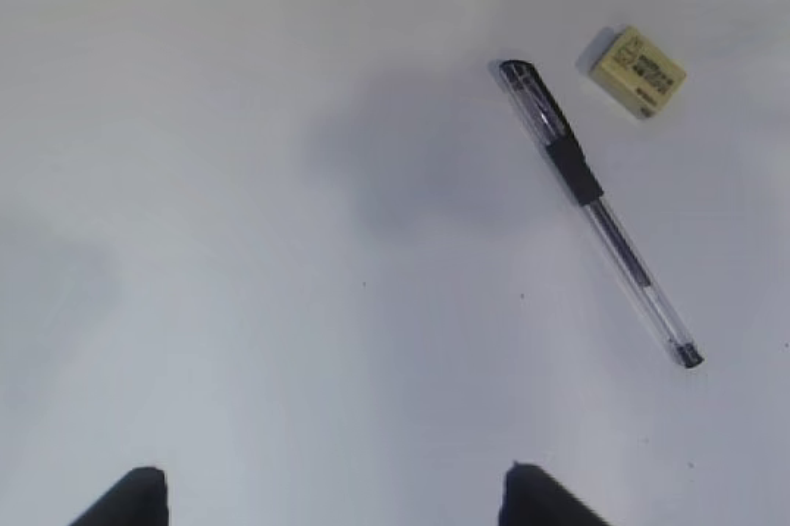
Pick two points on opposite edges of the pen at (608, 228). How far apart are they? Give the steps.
Physical size ≈ 15.1 cm
Edges: (508, 60), (692, 367)
Size in pixels = √((692 − 508)² + (367 − 60)²) = 358 px
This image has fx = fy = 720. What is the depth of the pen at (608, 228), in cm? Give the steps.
Distance from the camera = focal length × physical size / size in pixels = 720 × 15.1 / 358 = 30.4 cm
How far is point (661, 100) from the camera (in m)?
0.300
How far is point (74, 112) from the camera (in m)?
0.293
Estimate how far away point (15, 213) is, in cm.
29.2
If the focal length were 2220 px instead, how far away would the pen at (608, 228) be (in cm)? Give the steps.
Distance from the camera = focal length × physical size / size in pixels = 2220 × 15.1 / 358 = 93.6 cm
